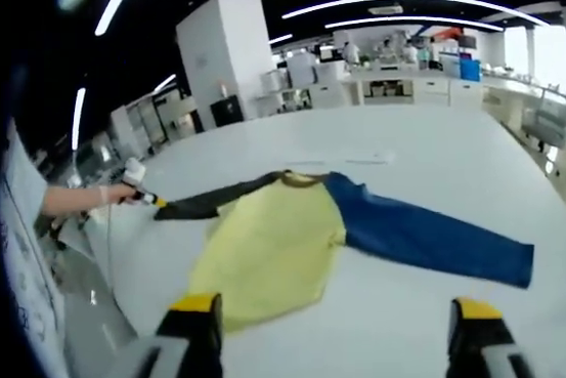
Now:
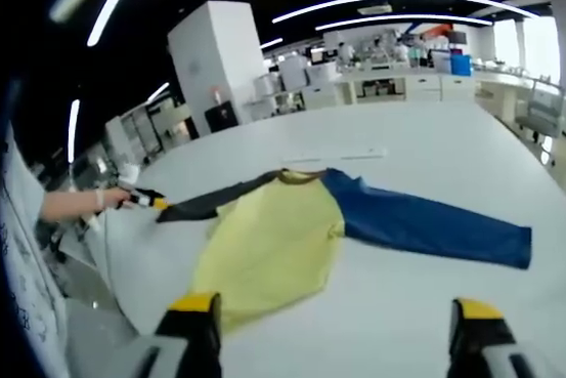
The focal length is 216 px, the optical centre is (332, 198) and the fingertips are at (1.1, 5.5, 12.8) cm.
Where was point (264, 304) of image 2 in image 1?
[260, 312]
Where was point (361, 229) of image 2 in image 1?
[362, 239]
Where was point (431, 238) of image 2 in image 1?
[433, 251]
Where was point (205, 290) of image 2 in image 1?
[203, 291]
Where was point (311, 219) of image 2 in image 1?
[312, 225]
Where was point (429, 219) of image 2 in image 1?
[431, 231]
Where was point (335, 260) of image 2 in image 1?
[334, 270]
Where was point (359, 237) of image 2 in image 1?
[360, 246]
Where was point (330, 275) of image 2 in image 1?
[328, 285]
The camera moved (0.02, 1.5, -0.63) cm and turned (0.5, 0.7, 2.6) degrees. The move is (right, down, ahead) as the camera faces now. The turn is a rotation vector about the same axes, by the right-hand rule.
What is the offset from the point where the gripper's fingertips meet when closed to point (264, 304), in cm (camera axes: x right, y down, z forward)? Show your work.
Match in image 1: (260, 312)
Lens distortion: too large to triangulate
Depth ≈ 25.7 cm
Right of the camera ≈ -9.2 cm
Down from the camera ≈ 14.4 cm
From the fingertips = (right, down, depth) − fingertips = (-9.2, 14.4, 25.7) − (1.1, 5.5, 12.8) = (-10.3, 8.9, 12.9) cm
Would the fingertips close on that exact spot? no
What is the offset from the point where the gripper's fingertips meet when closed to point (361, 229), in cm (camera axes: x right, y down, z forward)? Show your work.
Match in image 1: (362, 239)
Lens distortion: small
Corrected for the turn = (362, 239) rotated by (-0.5, -0.7, -2.6) degrees = (361, 240)
Shift in y = 240 − 229 = 11 px
Pixels from centre = 240 − 198 = 42 px
Depth = (focal length × move down − pixels from centre × move ahead) / shift = (216 × 1.5 − 42 × (-0.63)) / 11 = (324 − (-26.46)) / 11 = 350.46 / 11 = 31.9 cm
Right of the camera ≈ 4.4 cm
Down from the camera ≈ 4.7 cm
From the fingertips = (right, down, depth) − fingertips = (4.4, 4.7, 31.9) − (1.1, 5.5, 12.8) = (3.3, -0.8, 19.1) cm
Would the fingertips close on that exact spot? no
